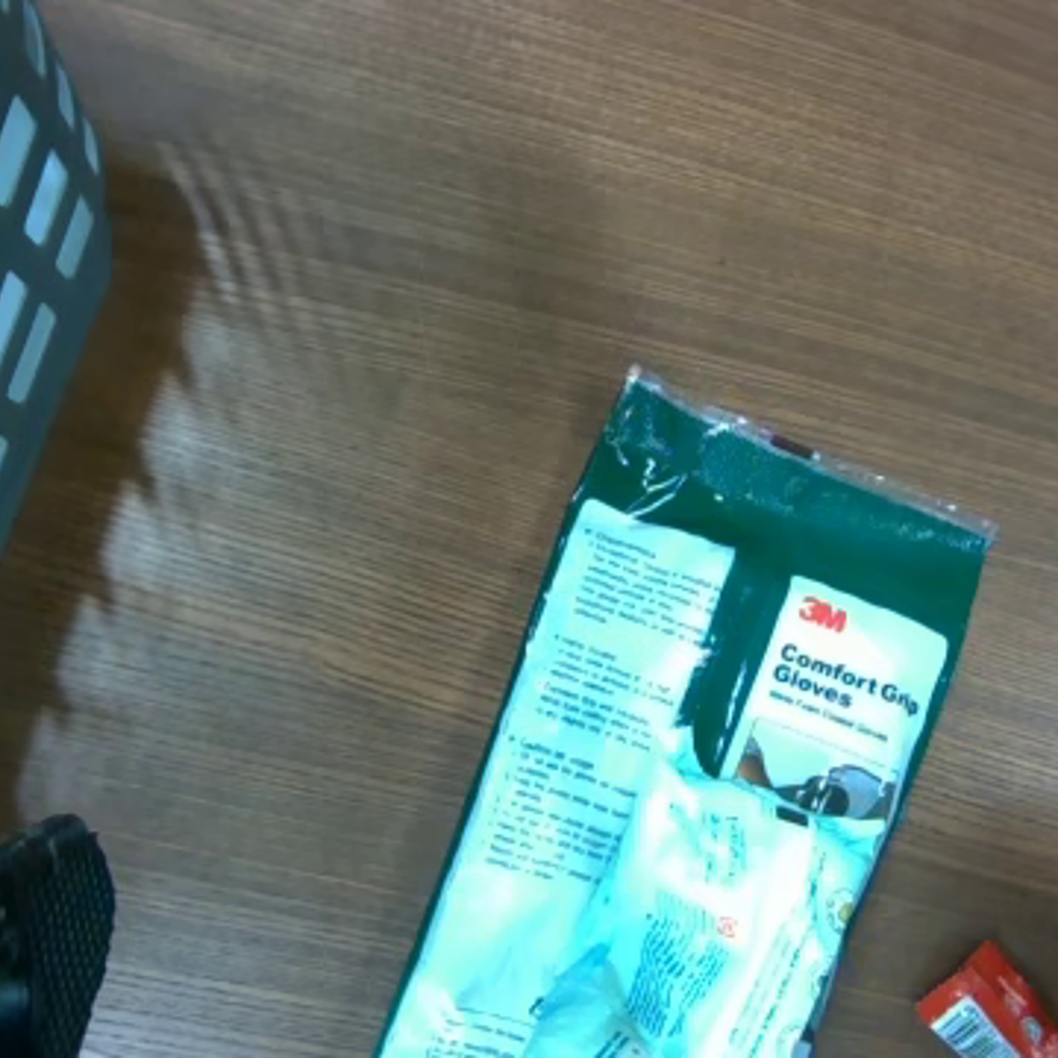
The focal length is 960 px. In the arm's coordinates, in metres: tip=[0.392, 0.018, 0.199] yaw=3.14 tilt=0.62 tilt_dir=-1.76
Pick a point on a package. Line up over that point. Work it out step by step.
Package: at (745, 627)
Going straight down, the gripper lands at: (523, 737)
Gap right in the image ≈ 0.069 m
Gap up in the image ≈ 0.034 m
Image right, in the arm's axes = (cos(yaw), sin(yaw)) = (cos(3.14), sin(3.14)) = (-1.000, 0.002)
Image up, in the arm's axes = (-sin(yaw), cos(yaw)) = (-0.002, -1.000)
Move = gap right * image right + gap up * image up = 0.069 * (-1.000, 0.002) + 0.034 * (-0.002, -1.000) = (-0.069, -0.034) m
Goal = tip + move = (0.392, 0.018) + (-0.069, -0.034) = (0.323, -0.016) m
Length of the move = sqrt((-0.069)^2 + (-0.034)^2) = 0.077 m
Lined up already (within 0.02 m)? 0.077 >= 0.02, so no
